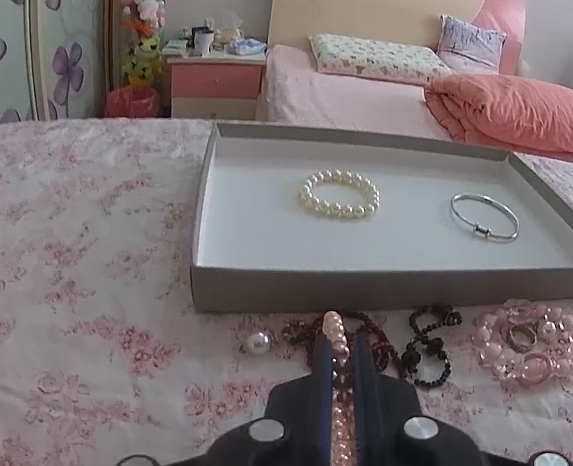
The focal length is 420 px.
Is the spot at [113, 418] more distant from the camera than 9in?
No.
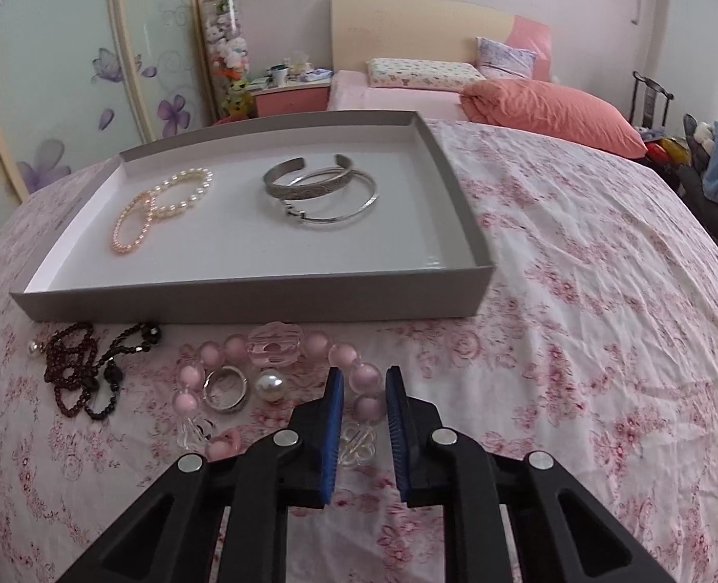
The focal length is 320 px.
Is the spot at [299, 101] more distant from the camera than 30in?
Yes.
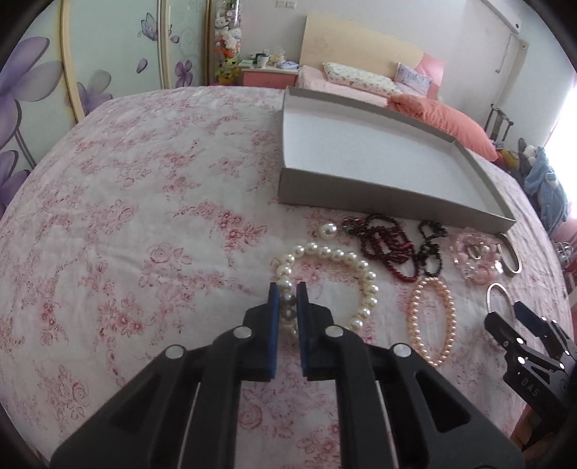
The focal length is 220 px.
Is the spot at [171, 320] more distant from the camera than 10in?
No.
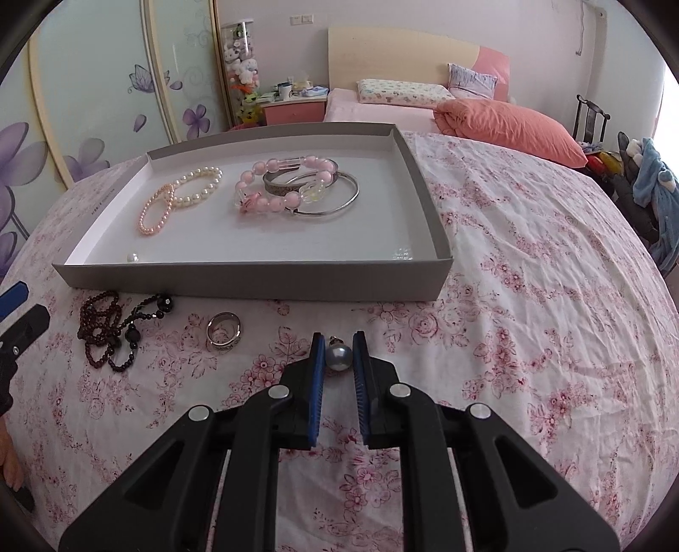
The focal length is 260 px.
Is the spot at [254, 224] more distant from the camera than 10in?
No.
